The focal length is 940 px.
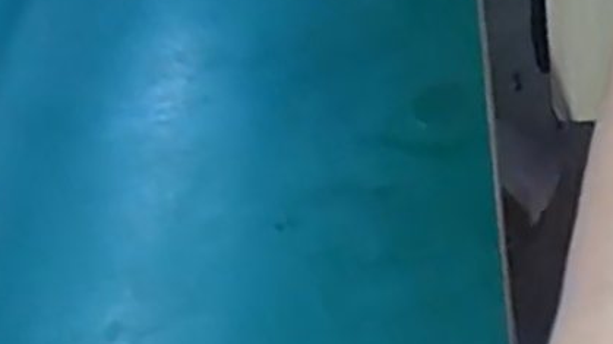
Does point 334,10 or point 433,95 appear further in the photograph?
point 334,10

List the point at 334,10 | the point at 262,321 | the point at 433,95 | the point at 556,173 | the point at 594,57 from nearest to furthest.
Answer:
the point at 262,321 < the point at 433,95 < the point at 334,10 < the point at 594,57 < the point at 556,173

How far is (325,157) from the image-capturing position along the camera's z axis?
42.6 centimetres

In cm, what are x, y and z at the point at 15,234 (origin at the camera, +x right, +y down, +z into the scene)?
(-13.0, 2.8, 42.2)

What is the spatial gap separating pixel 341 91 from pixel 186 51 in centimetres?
8.8

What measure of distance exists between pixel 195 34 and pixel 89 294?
15.6 cm

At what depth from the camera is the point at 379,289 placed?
37.9 cm

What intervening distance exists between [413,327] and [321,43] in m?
0.171

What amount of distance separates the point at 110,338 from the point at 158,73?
0.147m

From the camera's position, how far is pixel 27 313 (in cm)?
39.6

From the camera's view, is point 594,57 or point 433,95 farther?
point 594,57

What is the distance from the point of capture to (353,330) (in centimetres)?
37.1

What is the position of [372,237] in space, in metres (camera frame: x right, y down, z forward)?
(0.028, 0.028, 0.396)

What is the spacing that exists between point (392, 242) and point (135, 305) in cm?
11.0

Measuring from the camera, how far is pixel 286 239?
0.405 meters

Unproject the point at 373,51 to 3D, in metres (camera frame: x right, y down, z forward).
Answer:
(0.033, -0.060, 0.463)

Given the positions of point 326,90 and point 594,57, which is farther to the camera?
point 594,57

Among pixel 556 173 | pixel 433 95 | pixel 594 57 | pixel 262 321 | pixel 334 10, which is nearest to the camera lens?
pixel 262 321

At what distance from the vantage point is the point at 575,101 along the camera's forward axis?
572 millimetres

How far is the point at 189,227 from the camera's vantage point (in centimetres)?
41.3

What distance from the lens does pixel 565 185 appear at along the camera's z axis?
3.788 feet

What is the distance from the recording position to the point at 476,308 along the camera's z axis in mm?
360

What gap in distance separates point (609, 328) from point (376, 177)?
0.542ft
